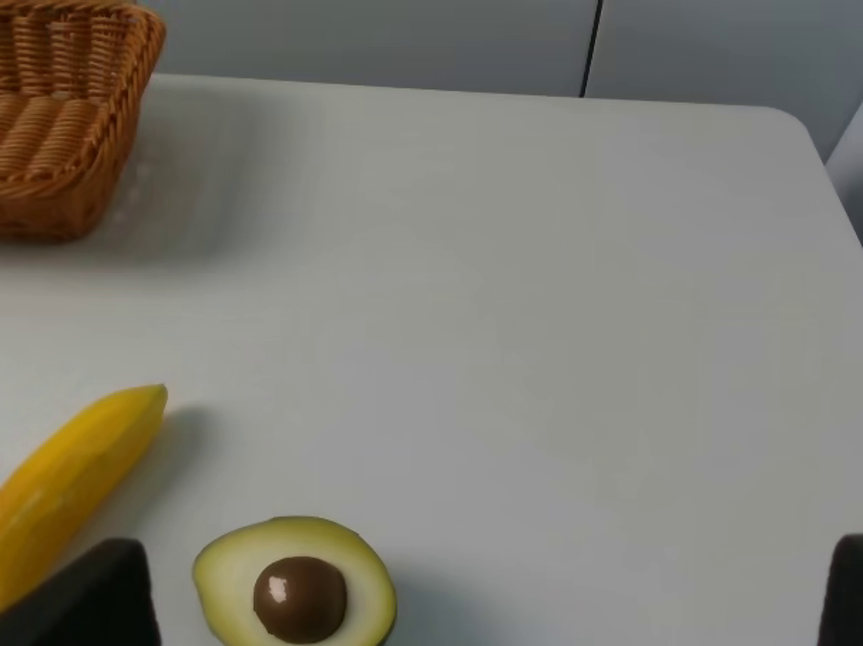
Is the gap between the fingertips and the banana located at column 59, row 487 smaller than 50 centimetres? Yes or no? -> Yes
